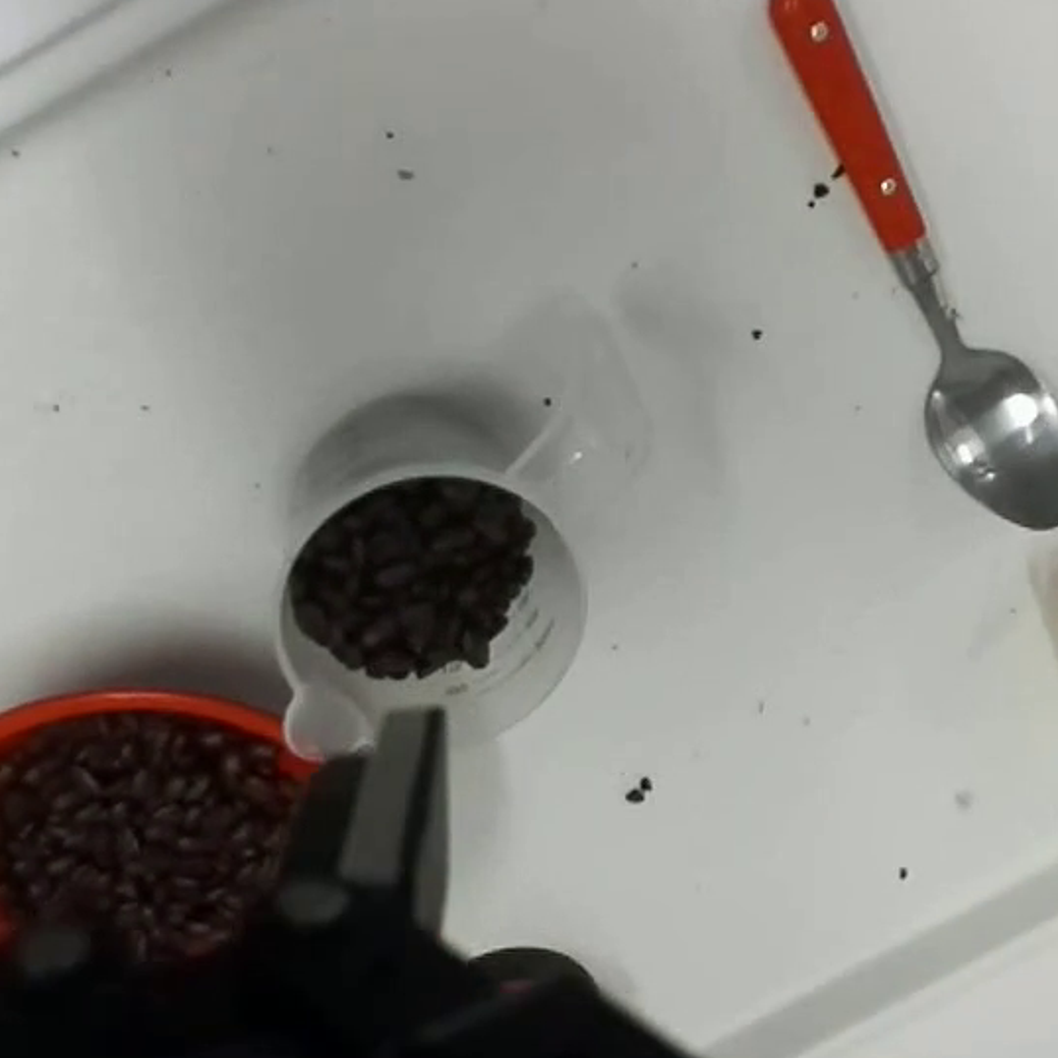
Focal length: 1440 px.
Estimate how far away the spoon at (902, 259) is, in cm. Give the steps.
Actual size ≈ 18.7 cm
Edges: (771, 21), (1049, 527)
Apparent size = √((1049 - 771)² + (527 - 21)²) = 577 px
Distance from the camera = focal length · actual size / apparent size = 1440 · 18.7 / 577 = 46.7 cm
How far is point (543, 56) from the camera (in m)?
0.41
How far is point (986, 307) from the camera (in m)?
0.47
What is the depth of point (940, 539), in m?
0.50
